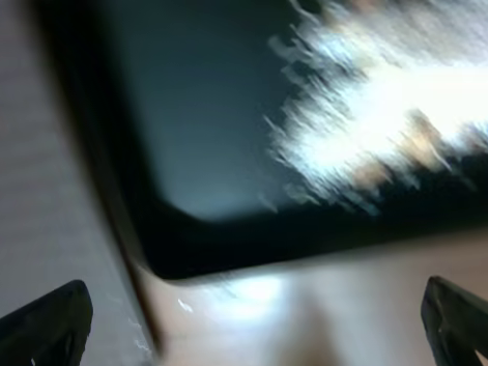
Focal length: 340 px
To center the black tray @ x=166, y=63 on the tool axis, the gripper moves 5.1 centimetres left and 5.4 centimetres up.
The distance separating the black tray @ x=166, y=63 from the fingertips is 15.8 centimetres.
